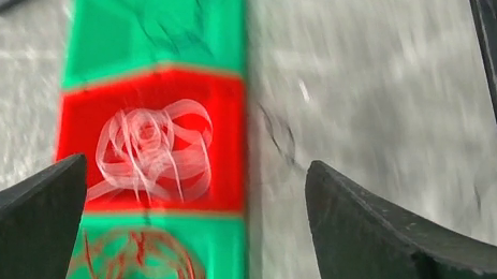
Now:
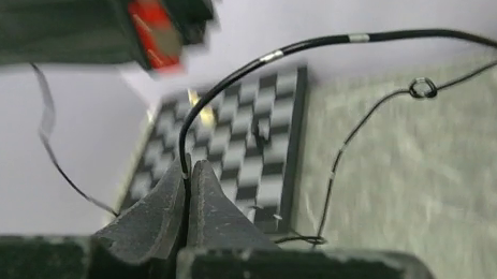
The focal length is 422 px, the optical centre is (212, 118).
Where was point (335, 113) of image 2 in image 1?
out of view
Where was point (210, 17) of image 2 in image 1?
moved
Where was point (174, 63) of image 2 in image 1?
moved
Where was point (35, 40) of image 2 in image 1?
moved
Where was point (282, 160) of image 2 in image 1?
out of view
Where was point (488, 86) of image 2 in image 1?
out of view
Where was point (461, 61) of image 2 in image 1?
out of view
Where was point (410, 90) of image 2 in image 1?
out of view
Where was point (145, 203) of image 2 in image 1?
on the gripper
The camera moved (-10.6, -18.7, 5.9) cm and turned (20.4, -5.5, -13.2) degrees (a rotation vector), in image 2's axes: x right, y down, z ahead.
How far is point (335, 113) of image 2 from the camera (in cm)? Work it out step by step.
Match in image 1: out of view, so can't triangulate
Depth ≈ 63.4 cm
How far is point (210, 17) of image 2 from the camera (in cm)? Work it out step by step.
Match in image 1: it moved, so can't triangulate
Depth ≈ 10.7 cm
